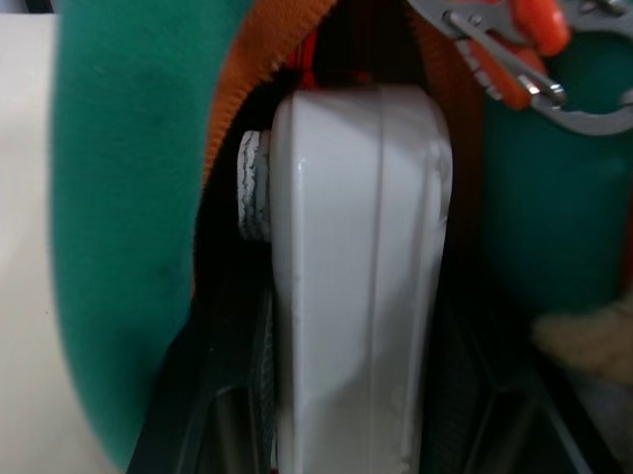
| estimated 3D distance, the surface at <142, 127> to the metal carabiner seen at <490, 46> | 0.050 meters |
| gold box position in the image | Not in view |
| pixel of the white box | <361, 293> |
